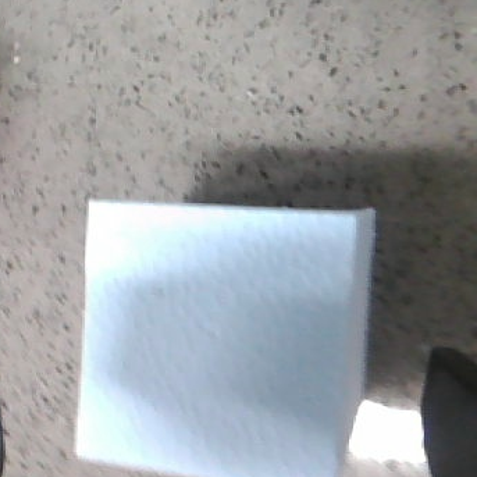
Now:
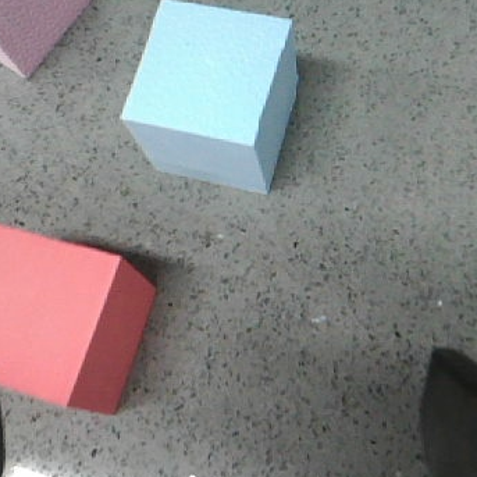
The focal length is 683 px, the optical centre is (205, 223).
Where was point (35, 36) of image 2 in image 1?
out of view
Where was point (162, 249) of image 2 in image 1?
out of view
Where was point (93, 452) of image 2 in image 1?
out of view
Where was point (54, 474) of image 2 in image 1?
out of view
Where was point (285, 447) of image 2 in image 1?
out of view
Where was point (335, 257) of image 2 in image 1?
out of view
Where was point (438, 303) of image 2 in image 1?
out of view
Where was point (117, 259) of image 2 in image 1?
out of view
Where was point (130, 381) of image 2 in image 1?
out of view
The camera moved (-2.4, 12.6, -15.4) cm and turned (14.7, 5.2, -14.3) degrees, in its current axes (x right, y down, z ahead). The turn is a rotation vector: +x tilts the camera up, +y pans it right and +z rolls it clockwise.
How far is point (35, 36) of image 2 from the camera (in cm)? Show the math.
Same point in image 1: out of view, so can't triangulate
Depth ~ 36.4 cm
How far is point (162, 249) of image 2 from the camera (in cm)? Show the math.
Same point in image 1: out of view, so can't triangulate
Depth ~ 33.4 cm
